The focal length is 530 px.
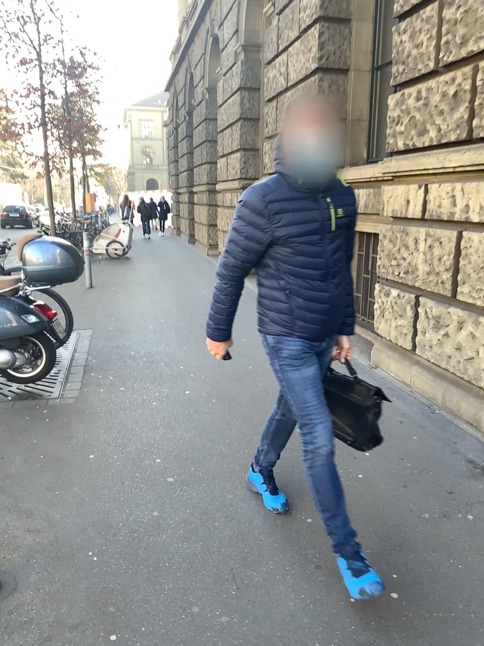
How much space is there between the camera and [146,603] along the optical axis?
1953 millimetres

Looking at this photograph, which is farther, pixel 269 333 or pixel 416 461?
pixel 416 461

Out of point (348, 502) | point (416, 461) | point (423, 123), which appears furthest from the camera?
point (423, 123)

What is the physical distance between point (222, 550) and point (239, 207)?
141 cm

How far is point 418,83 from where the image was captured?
383cm

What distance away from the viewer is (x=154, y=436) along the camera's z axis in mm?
3303

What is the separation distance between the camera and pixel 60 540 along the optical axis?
2299mm

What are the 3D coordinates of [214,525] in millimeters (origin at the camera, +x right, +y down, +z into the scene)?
(-121, 943, 2416)

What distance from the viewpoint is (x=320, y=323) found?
85.4 inches

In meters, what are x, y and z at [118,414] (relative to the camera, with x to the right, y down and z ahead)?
(-0.83, 0.67, 3.64)

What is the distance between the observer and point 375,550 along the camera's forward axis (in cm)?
225

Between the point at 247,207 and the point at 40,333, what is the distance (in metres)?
2.69

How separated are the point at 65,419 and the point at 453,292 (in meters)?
2.73

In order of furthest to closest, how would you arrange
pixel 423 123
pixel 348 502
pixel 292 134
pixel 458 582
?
pixel 423 123, pixel 348 502, pixel 458 582, pixel 292 134

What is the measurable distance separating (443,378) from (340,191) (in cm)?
213

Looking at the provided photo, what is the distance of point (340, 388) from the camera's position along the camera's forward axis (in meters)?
2.41

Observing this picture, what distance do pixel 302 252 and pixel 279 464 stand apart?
1.41m

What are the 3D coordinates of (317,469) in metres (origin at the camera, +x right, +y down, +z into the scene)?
(0.30, 0.61, 2.11)

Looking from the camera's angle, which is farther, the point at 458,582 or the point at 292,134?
the point at 458,582

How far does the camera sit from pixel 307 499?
102 inches

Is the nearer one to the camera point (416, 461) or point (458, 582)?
point (458, 582)

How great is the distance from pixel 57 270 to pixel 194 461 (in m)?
1.86

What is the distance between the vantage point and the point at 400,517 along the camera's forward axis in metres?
2.48
